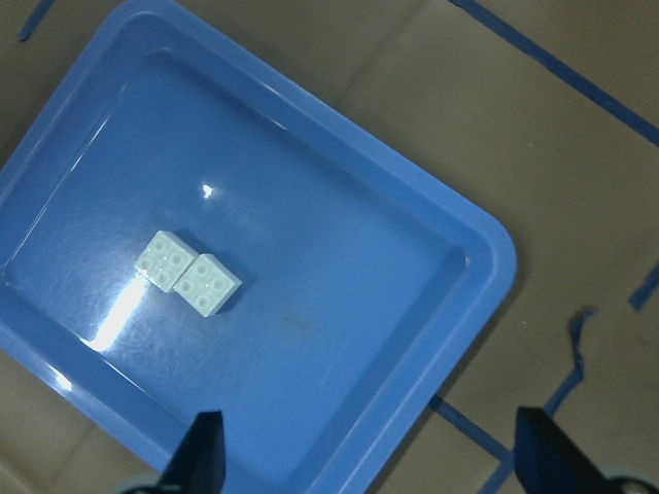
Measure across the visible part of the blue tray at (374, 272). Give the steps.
Physical size ≈ 33.2 cm
Opposite edges: (24, 140), (422, 409)
Apparent size = √((422 − 24)² + (409 − 140)²) = 480 px
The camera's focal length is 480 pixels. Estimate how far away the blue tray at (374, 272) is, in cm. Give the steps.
Distance from the camera = focal length × physical size ÷ apparent size = 480 × 33.2 ÷ 480 = 33.2 cm
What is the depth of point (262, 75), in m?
0.321
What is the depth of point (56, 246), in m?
0.366
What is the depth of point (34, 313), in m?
0.364
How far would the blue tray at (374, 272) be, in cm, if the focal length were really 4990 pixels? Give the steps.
Distance from the camera = focal length × physical size ÷ apparent size = 4990 × 33.2 ÷ 480 = 345.1 cm
